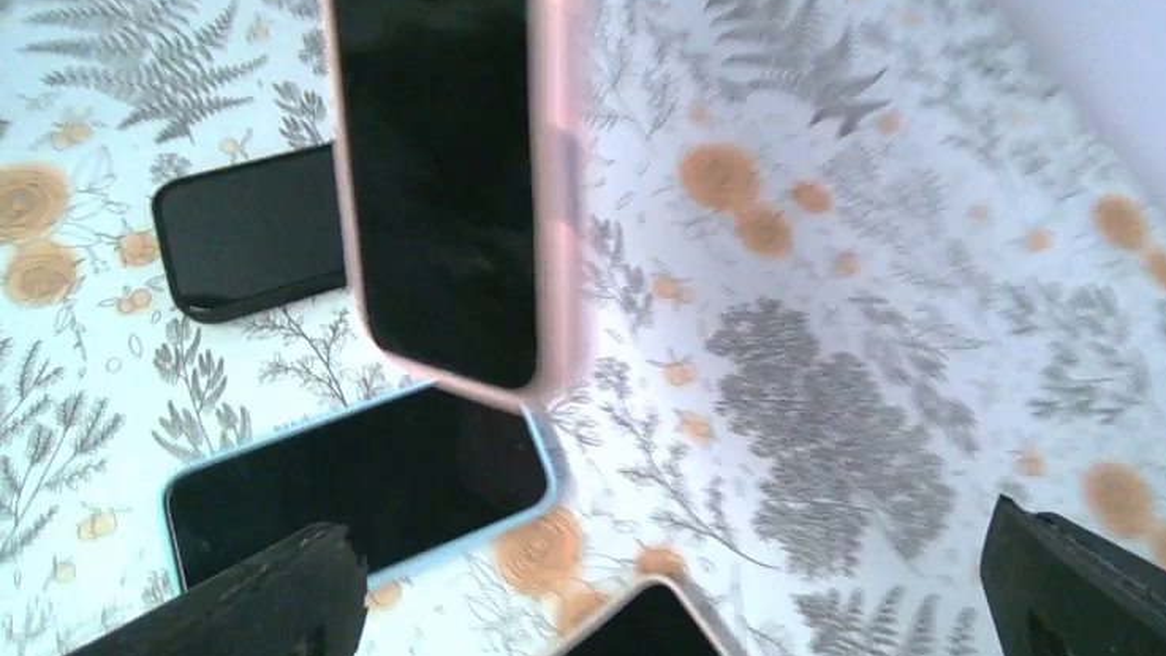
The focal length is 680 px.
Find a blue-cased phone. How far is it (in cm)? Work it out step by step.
Position in the image: (421, 468)
Opposite edges: (332, 415), (389, 581)
Apparent size = √((389 - 332)² + (581 - 415)²) = 176 px
Actual size ≈ 7.5 cm
Depth = focal length × actual size / apparent size = 680 × 7.5 / 176 = 29.0 cm
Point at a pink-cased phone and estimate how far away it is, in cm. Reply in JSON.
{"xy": [560, 125], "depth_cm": 13.4}
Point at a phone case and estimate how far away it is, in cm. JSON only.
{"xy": [421, 563], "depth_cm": 28.2}
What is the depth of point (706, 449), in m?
0.33
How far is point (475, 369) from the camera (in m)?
0.16
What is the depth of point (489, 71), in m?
0.14
